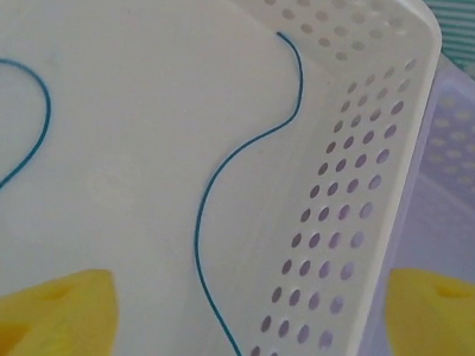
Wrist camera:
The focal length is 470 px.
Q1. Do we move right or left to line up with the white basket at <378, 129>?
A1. right

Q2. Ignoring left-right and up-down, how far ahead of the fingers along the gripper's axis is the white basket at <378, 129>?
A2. about 15.0 cm

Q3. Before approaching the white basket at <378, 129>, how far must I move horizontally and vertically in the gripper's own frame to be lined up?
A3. right 6.9 cm, then down 4.1 cm

